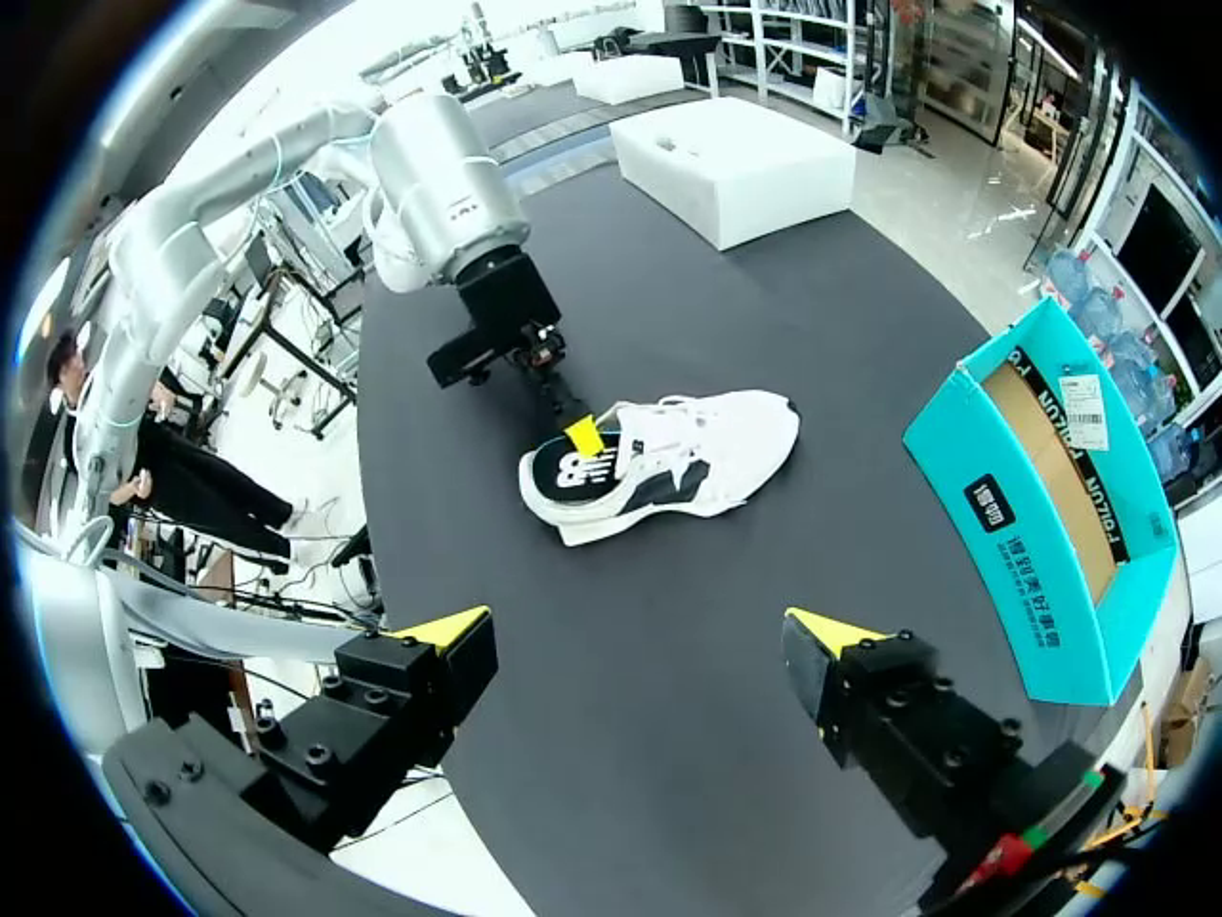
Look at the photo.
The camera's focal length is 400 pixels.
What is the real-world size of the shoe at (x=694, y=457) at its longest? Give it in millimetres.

280 millimetres.

